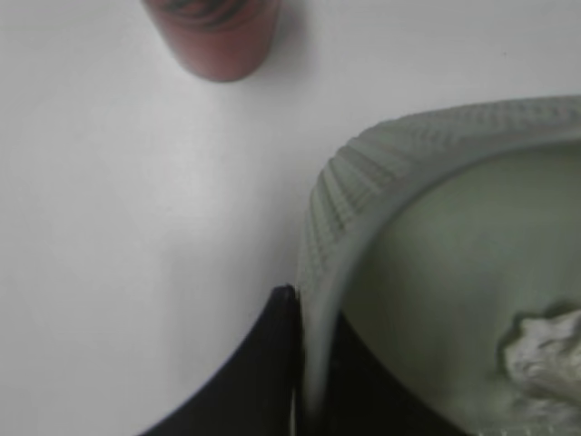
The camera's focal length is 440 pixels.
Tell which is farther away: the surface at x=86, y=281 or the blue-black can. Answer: blue-black can not found
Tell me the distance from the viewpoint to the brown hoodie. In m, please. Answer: not in this picture
